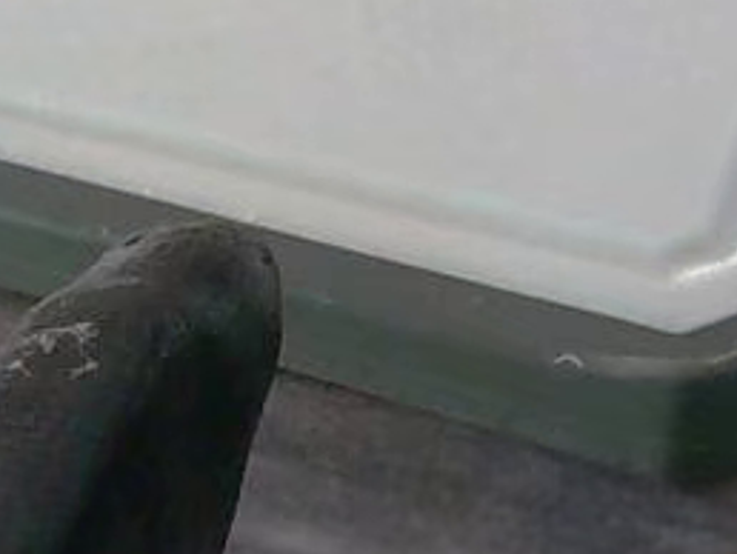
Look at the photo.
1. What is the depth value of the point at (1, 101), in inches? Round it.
Somewhere near 7 inches.
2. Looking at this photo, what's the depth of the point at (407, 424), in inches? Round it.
Depth: 6 inches.
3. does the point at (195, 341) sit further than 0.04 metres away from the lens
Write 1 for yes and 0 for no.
1
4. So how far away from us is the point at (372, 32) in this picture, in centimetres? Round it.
18 centimetres, roughly.
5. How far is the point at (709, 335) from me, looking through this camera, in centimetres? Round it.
Its depth is about 13 centimetres.
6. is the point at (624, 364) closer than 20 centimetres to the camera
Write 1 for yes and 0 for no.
1
